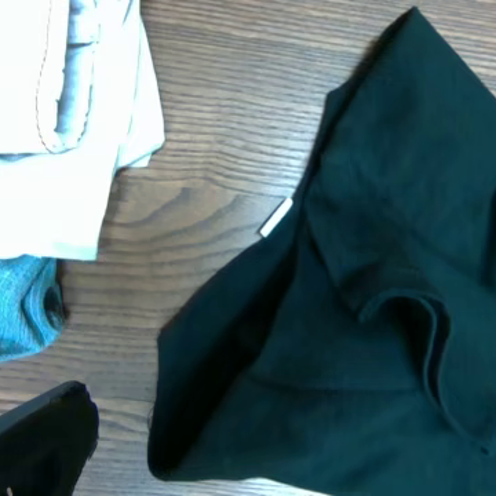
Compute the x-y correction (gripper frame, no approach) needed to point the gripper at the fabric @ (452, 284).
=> 8.7 cm to the right, then 6.3 cm down
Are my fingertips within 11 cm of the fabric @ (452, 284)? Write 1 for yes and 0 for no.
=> 0
